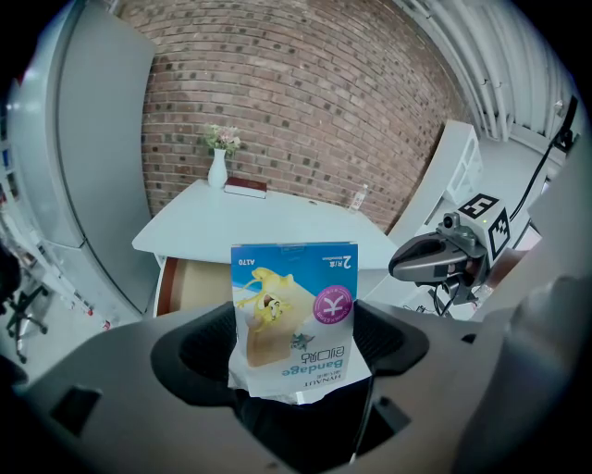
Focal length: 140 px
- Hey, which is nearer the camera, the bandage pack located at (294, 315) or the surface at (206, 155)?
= bandage pack located at (294, 315)
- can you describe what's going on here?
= a gripper is holding a blue and white bandage box upside down in front of a white table with an open drawer. behind the table is a brick wall, and there's another robot gripper with black and white markers off to the right. a tall grey cabinet or fridge stands on the left.
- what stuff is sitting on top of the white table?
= there's a white vase with flowers, a dark red book or box, and a small clear bottle.
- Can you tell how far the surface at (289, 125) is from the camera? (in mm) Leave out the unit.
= 705
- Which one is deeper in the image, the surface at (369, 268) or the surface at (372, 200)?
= surface at (372, 200)
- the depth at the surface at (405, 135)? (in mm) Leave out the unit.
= 844
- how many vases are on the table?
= there's one white vase on the table.
